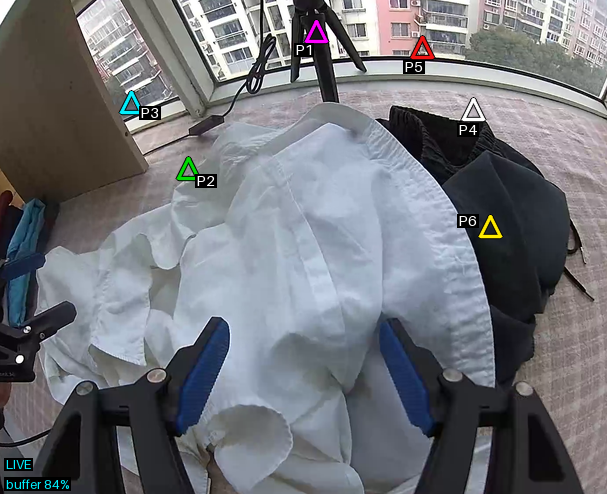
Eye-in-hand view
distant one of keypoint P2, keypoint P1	Keypoint P2
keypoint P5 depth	32.1 cm
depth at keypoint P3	41.9 cm
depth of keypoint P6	11.5 cm
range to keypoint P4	29.6 cm
